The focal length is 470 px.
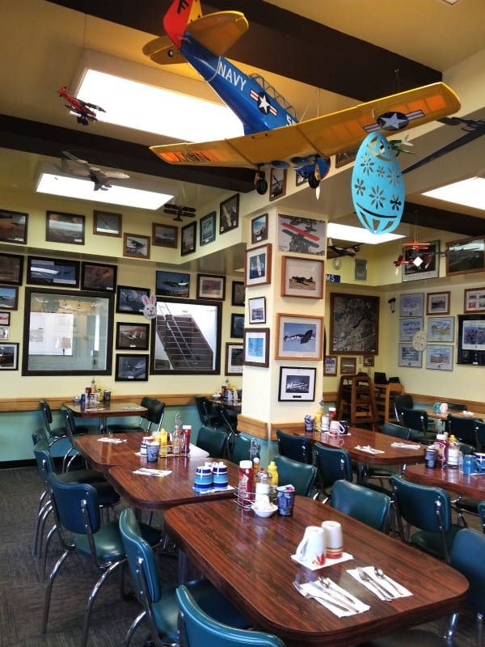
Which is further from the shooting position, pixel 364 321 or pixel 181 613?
pixel 364 321

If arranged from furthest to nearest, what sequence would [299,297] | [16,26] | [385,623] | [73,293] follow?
[73,293] > [299,297] > [16,26] > [385,623]

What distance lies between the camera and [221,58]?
2191 millimetres

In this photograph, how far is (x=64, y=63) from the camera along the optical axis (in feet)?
10.1

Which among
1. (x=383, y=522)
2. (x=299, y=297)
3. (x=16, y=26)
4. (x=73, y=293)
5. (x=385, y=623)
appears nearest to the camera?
(x=385, y=623)

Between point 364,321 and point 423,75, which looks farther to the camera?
point 364,321

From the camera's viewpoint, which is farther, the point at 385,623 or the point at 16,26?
the point at 16,26

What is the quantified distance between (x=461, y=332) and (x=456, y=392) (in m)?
0.90

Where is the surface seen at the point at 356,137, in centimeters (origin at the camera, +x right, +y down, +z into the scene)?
(56, -92, 234)

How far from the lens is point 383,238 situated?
621 cm

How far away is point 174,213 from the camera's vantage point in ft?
18.4

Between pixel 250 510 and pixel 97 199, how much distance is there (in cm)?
387

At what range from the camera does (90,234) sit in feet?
20.0

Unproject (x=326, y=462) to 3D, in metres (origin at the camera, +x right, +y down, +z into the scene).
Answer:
(0.63, 1.04, 3.54)

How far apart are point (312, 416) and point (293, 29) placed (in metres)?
3.27

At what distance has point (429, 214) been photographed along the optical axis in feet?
18.1

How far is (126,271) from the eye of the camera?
259 inches

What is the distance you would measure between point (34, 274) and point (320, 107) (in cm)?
423

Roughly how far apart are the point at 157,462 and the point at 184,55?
7.93ft

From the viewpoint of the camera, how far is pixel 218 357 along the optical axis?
7.21 meters

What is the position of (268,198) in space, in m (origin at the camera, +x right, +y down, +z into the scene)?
(0.25, -1.18, 4.47)

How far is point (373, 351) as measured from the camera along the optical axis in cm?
848

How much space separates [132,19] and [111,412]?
4.04 meters
